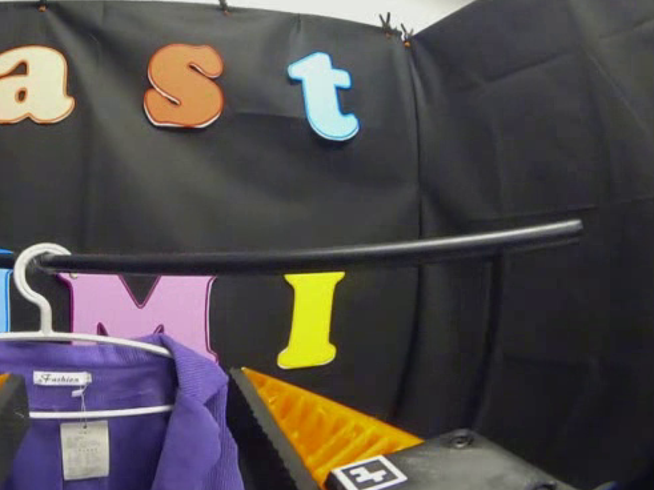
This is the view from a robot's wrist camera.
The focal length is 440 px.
Taking the purple clothes at pixel column 121, row 478 as the reference, the spot at column 208, row 17 is farther away by 58.9 centimeters.
Taking the rail at pixel column 281, row 258 as the reference, the spot at column 240, row 308 is farther away by 59.7 centimeters.
Taking the spot at column 148, row 237 as the reference, the spot at column 440, row 151 is farther away by 34.5 centimeters.
The z-distance from the camera to the spot at column 369, row 124 is 111.9 centimeters.
